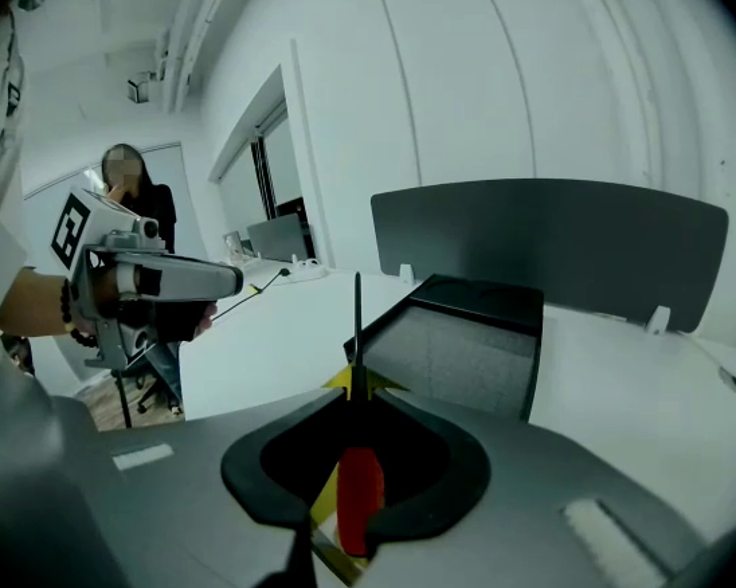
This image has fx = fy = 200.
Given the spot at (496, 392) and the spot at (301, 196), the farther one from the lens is the spot at (301, 196).
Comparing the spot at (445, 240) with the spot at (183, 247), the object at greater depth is the spot at (183, 247).
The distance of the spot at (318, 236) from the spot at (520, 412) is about 35.9 inches.
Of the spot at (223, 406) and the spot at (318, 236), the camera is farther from the spot at (318, 236).
